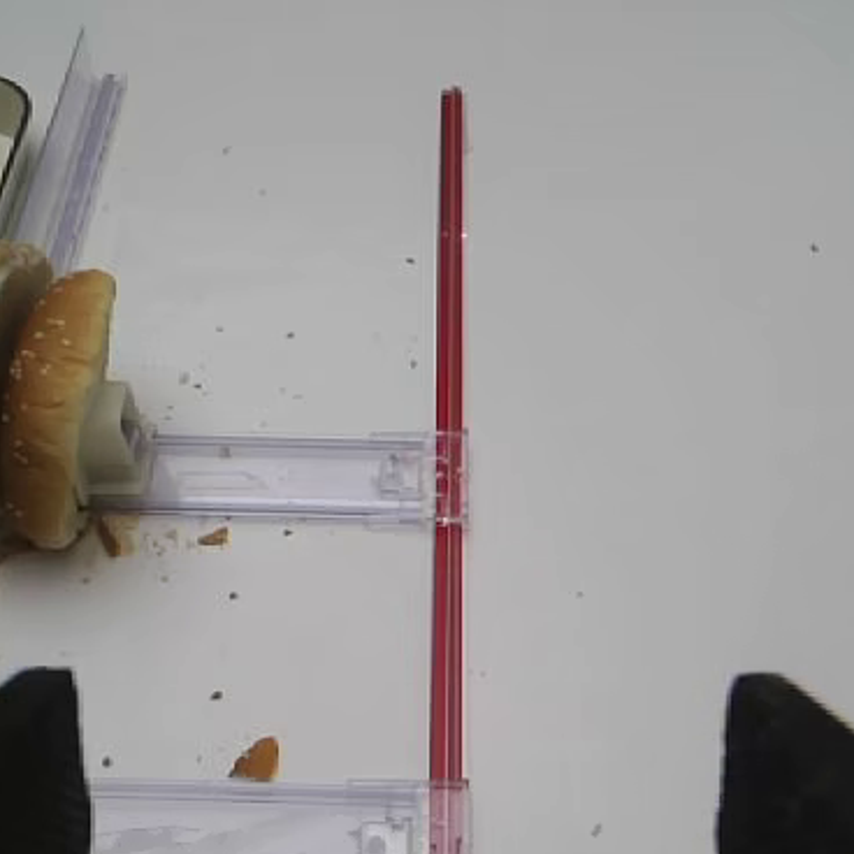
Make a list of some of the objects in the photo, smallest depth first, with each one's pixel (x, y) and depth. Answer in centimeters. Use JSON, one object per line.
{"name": "clear plastic rail", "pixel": [388, 479], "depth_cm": 41.2}
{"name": "clear plastic rail", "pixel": [54, 214], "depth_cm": 49.6}

